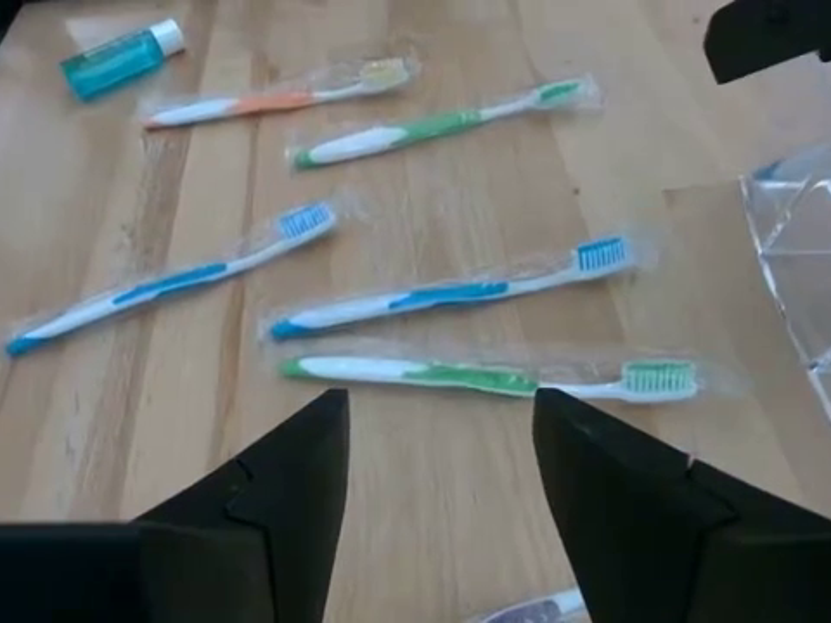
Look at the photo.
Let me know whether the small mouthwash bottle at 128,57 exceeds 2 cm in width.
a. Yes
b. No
a
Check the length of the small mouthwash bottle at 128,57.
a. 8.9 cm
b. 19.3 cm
a
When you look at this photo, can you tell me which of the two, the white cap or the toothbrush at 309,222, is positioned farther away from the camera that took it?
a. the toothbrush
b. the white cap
b
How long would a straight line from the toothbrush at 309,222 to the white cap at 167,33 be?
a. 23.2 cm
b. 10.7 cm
a
